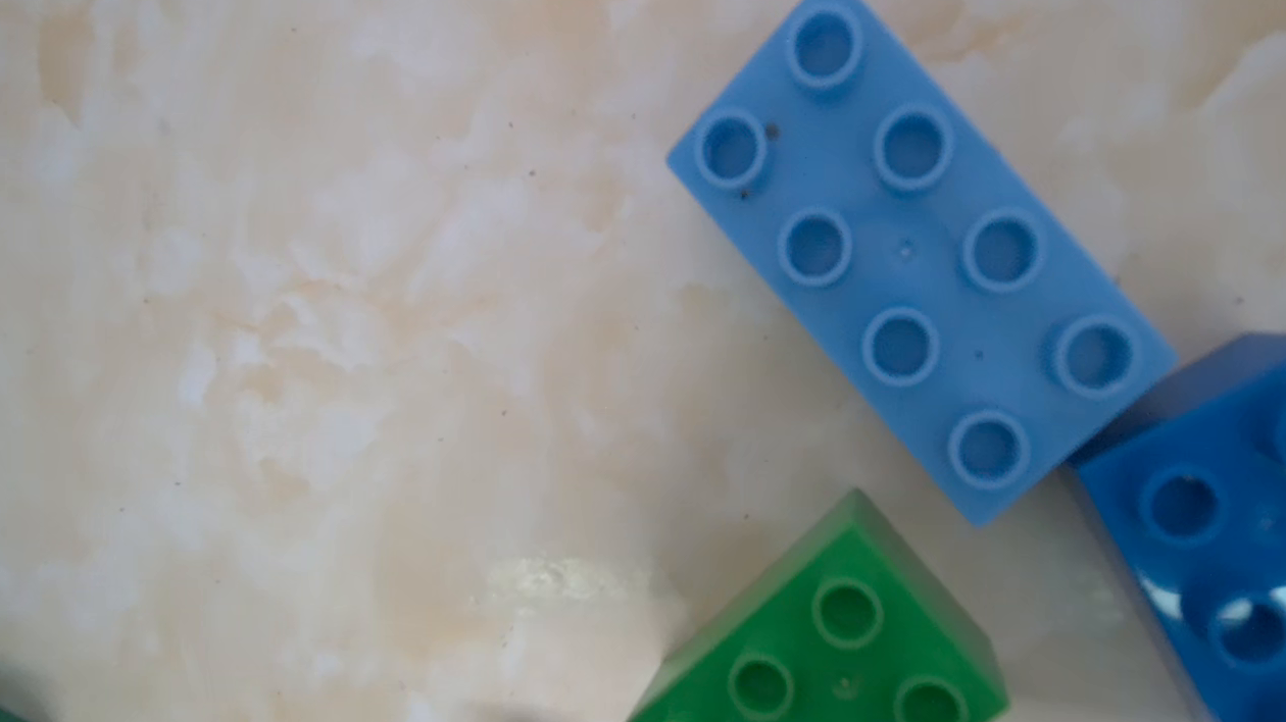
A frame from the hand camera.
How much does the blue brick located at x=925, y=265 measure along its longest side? That's around 62 millimeters.
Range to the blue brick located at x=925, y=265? Depth: 88 millimeters.
